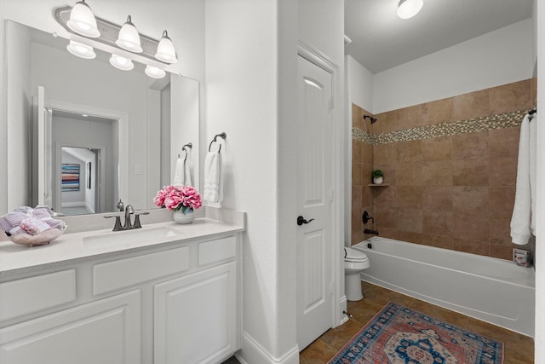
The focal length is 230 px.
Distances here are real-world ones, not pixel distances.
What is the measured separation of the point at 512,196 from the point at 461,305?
4.09 ft

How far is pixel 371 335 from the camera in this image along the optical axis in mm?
1753

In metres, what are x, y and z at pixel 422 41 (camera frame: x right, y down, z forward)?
(1.71, -1.60, 2.62)

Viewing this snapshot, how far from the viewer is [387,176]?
129 inches

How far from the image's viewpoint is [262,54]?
1.38 metres

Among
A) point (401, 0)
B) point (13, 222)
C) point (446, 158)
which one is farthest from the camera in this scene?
point (446, 158)

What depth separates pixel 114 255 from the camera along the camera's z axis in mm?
1030

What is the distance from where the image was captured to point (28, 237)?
3.35 feet

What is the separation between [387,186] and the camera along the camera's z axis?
10.7ft

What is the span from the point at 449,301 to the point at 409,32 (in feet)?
9.00

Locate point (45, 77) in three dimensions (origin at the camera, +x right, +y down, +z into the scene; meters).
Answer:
(-1.28, -0.59, 1.30)

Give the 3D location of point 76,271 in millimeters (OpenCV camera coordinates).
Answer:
(-813, 370, 953)

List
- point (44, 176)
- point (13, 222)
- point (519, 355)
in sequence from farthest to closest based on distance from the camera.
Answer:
point (519, 355), point (44, 176), point (13, 222)

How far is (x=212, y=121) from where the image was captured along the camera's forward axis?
72.7 inches

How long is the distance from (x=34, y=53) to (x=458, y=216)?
3.92 meters

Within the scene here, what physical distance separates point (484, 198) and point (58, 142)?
3779 mm

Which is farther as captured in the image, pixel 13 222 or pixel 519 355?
pixel 519 355

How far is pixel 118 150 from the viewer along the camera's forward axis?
156 centimetres

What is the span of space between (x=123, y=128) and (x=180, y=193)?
58 centimetres

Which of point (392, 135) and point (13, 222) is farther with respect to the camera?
point (392, 135)

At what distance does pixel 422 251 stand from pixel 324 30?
275 centimetres

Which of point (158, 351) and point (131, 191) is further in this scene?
point (131, 191)

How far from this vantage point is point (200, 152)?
75.2 inches
